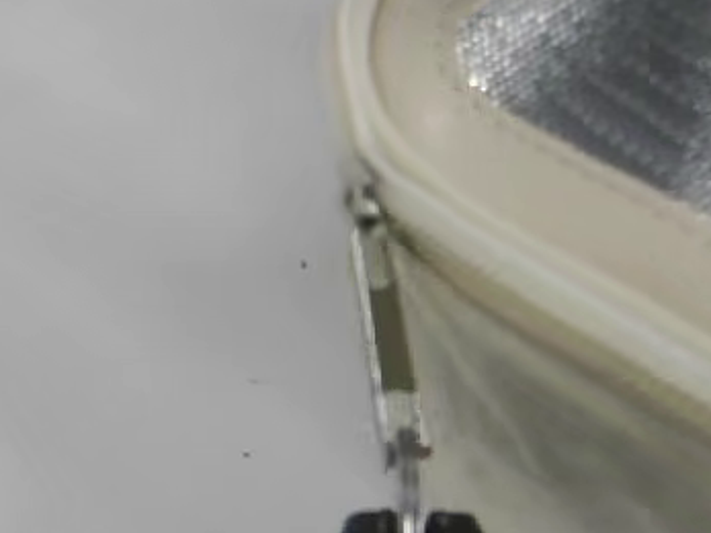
depth reading for the point at 27,298: 24.7 centimeters
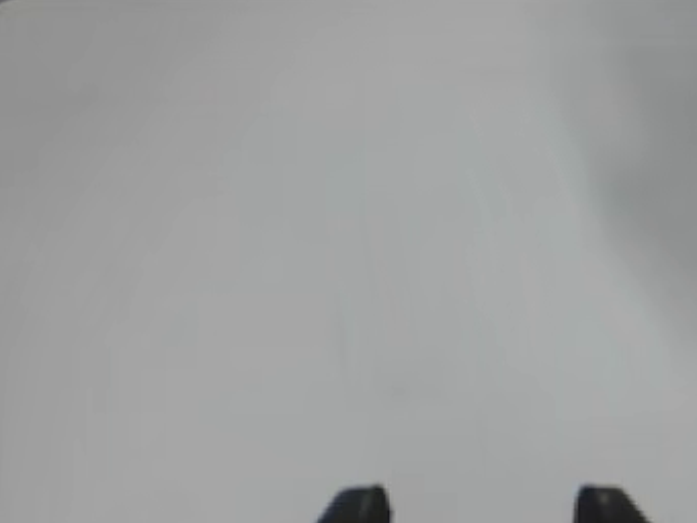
depth reading for the point at 191,76: 64.5 centimeters
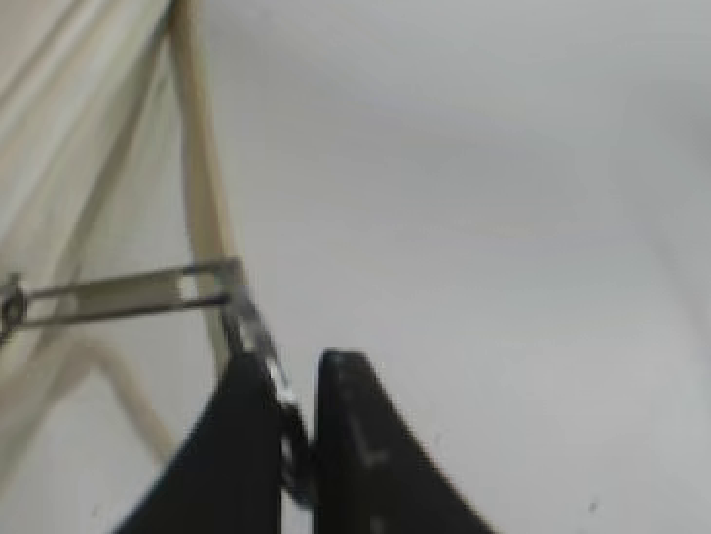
depth reading for the point at 528,45: 26.6 centimeters
